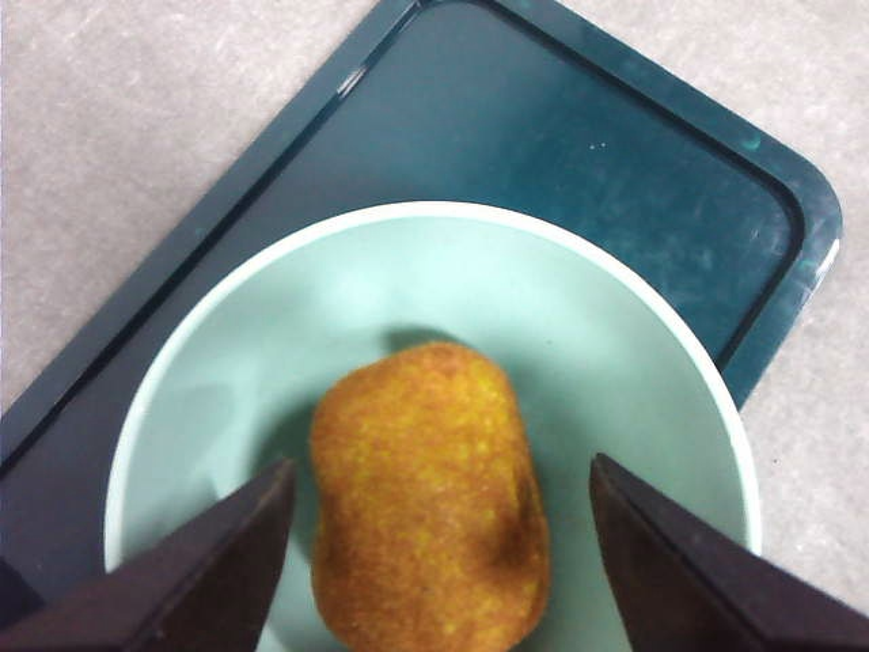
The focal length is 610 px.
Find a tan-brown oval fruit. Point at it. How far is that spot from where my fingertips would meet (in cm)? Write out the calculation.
Where the fingertips would meet: pixel (449, 475), depth ≈ 12.3 cm
Tan-brown oval fruit: pixel (428, 496), depth ≈ 12.8 cm
Ahead = object depth − fingertip depth = 12.8 − 12.3 = 0.5 cm
Right of the fingertips ≈ -0.4 cm
Down from the fingertips ≈ 0.6 cm
Straight-line distance = √(ahead² + right² + down²) = √(0.5² + (-0.4)² + 0.6²) = 0.9 cm
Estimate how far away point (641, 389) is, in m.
0.14
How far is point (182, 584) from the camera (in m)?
0.08
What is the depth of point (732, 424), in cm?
11.9
